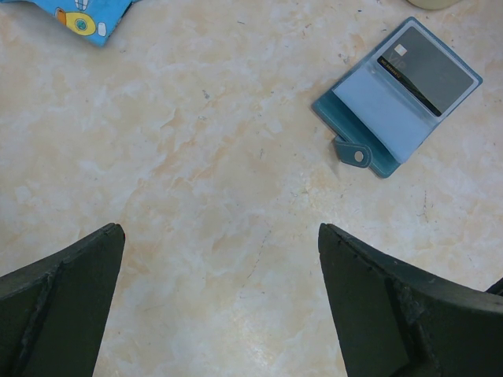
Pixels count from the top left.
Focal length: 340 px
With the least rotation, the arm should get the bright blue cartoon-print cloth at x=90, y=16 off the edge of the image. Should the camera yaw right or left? right
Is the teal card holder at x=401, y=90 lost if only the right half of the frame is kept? no
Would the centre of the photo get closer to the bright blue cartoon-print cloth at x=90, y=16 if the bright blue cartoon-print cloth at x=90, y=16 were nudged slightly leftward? no
